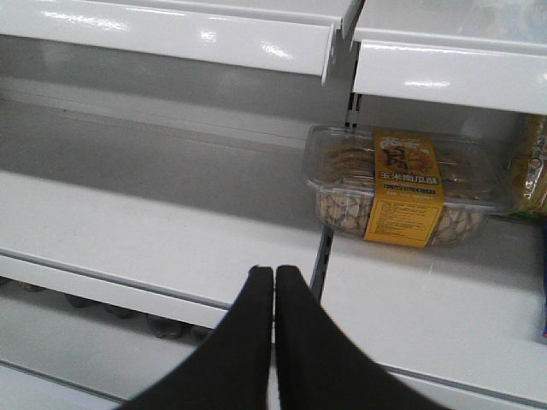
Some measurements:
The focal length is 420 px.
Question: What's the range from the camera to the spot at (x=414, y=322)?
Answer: 43.5 centimeters

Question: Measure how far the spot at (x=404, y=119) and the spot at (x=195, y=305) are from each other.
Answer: 40.6 centimeters

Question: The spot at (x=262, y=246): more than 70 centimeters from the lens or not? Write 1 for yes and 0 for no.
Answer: 0

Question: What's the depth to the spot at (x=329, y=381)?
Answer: 6.5 centimeters

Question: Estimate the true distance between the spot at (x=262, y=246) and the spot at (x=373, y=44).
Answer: 33.7 centimeters

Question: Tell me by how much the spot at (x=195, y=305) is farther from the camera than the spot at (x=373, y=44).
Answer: 22.3 centimeters

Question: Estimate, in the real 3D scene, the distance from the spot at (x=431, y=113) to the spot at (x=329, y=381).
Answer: 61.5 centimeters

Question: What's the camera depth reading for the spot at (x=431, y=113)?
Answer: 62.1 centimeters

